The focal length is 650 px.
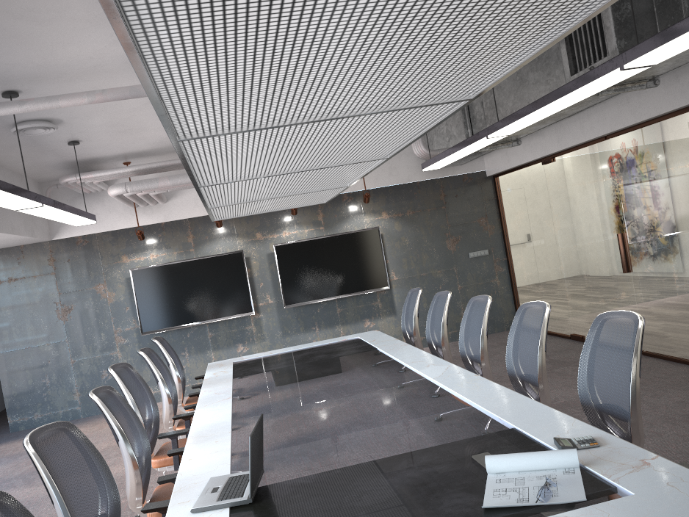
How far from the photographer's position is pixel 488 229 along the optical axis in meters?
10.2

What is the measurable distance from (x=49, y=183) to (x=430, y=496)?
826 cm

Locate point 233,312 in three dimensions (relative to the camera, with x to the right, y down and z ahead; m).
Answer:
(-1.61, 0.78, 9.41)

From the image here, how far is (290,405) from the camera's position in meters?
4.39

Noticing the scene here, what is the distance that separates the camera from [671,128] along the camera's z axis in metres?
6.12

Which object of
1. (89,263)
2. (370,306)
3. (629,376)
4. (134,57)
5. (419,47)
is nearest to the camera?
(134,57)

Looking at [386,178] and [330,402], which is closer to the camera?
[330,402]

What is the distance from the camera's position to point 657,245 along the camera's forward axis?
6.60 metres

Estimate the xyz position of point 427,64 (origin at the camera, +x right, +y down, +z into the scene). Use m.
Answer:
(0.29, -0.68, 2.29)

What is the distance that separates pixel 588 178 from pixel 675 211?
1504 mm

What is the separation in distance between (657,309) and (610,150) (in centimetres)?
178

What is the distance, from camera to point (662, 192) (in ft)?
21.0

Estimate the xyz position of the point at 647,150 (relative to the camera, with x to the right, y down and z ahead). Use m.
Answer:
(3.02, -1.07, 6.51)

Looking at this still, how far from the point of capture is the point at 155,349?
9.35m

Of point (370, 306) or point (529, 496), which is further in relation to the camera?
point (370, 306)

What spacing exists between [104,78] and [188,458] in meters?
3.11

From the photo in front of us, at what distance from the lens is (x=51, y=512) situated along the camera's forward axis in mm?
5346

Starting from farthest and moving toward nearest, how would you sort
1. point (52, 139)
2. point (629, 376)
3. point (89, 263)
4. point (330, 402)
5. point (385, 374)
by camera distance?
point (89, 263), point (52, 139), point (385, 374), point (330, 402), point (629, 376)

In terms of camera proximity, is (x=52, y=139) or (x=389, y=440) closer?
(x=389, y=440)

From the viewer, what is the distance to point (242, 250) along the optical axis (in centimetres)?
944

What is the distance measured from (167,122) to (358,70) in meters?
0.73

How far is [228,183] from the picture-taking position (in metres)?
4.60

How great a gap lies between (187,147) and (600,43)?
10.4ft
